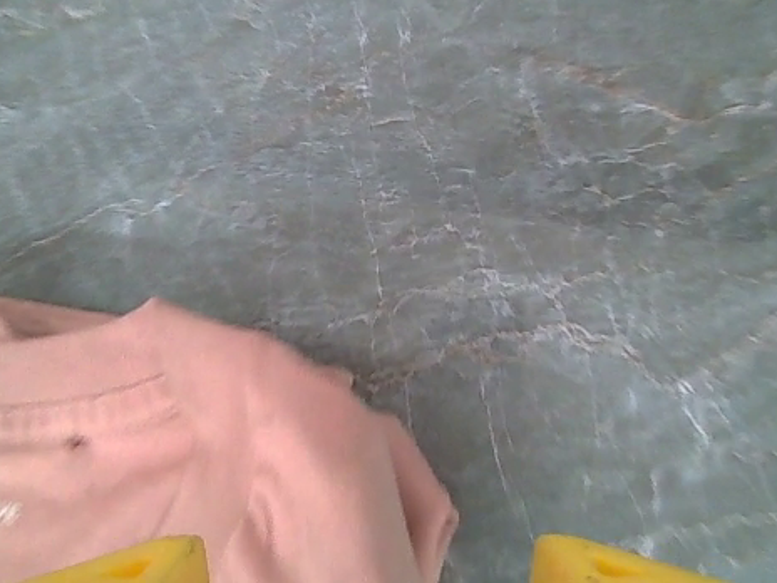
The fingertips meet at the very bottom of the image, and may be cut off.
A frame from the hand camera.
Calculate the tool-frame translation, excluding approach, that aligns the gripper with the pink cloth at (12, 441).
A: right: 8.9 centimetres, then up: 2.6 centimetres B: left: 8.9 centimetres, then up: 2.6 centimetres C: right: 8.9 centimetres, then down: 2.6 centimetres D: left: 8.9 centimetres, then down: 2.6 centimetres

D: left: 8.9 centimetres, then down: 2.6 centimetres

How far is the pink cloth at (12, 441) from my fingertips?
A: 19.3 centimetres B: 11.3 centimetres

B: 11.3 centimetres

